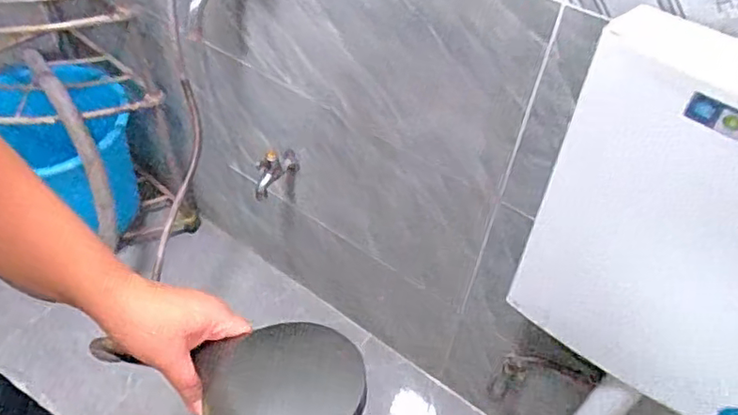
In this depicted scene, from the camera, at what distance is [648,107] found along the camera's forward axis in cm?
52.5

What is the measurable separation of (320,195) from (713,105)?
74.4 centimetres

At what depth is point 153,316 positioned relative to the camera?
430 mm

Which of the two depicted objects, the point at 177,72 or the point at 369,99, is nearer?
the point at 369,99

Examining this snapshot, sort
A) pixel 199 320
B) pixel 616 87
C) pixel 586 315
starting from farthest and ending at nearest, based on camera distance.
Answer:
pixel 586 315, pixel 616 87, pixel 199 320

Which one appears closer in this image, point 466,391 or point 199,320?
point 199,320

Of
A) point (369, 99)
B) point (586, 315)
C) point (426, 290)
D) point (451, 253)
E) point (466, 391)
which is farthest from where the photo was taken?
point (466, 391)

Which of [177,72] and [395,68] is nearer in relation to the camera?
[395,68]

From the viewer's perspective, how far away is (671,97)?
1.644 feet

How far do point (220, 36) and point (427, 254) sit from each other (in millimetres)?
521

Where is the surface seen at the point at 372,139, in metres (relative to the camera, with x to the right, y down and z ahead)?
(0.005, -0.106, 0.905)

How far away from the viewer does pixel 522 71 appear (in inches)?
26.58

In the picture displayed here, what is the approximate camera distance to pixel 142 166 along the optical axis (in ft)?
4.655

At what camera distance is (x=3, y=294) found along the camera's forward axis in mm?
1264

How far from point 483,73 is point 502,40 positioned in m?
0.060

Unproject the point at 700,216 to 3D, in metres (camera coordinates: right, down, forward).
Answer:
(0.323, 0.009, 0.568)

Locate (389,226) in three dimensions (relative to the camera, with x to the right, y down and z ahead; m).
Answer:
(0.036, 0.034, 1.035)

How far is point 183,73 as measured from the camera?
3.681 feet

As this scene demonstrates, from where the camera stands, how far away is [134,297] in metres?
0.427

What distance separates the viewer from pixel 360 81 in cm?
86.1

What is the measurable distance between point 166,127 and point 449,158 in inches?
28.40

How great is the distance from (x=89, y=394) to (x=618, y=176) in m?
1.085

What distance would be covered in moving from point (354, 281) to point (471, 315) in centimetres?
27.2
